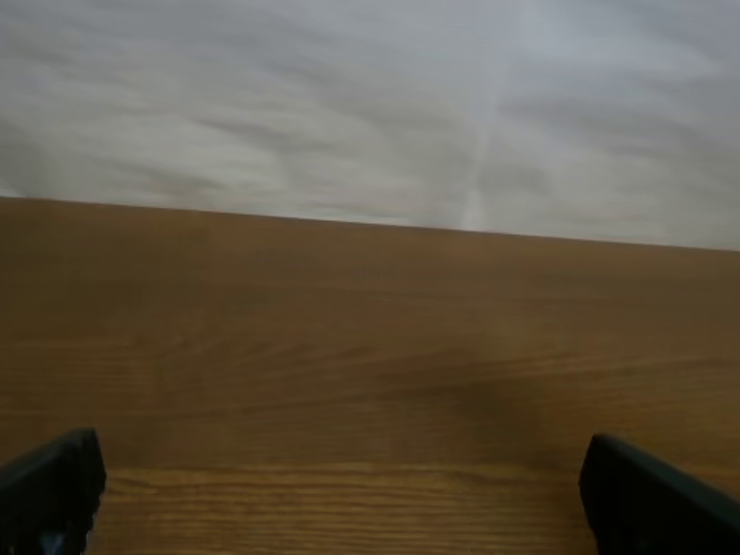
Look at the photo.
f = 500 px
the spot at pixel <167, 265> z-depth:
49 cm
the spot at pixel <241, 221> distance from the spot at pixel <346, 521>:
41 cm
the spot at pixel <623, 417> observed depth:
40 cm
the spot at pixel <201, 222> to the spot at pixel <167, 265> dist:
11 cm
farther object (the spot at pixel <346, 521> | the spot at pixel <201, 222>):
the spot at pixel <201, 222>
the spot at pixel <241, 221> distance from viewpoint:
60 cm
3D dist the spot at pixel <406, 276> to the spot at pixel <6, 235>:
42 cm
